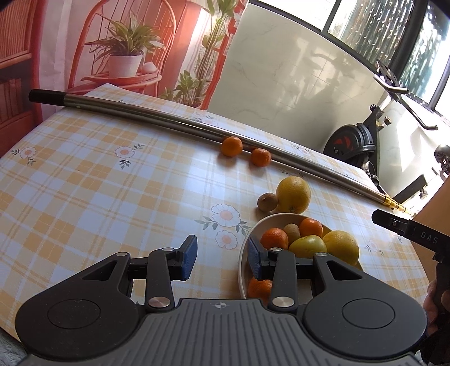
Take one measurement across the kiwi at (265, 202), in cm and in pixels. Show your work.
Physical span: about 3.1 cm
Opposite edges: (257, 207), (277, 197)
Span in pixels = sqrt((277 - 257)^2 + (207 - 197)^2) = 22 px
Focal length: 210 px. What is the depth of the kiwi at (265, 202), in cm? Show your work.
Depth = focal length * physical span / span in pixels = 210 * 3.1 / 22 = 29.6 cm
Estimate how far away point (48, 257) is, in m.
0.144
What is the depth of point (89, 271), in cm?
7.3
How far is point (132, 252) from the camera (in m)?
0.188
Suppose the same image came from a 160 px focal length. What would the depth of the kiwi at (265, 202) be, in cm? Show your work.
Depth = focal length * physical span / span in pixels = 160 * 3.1 / 22 = 22.5 cm
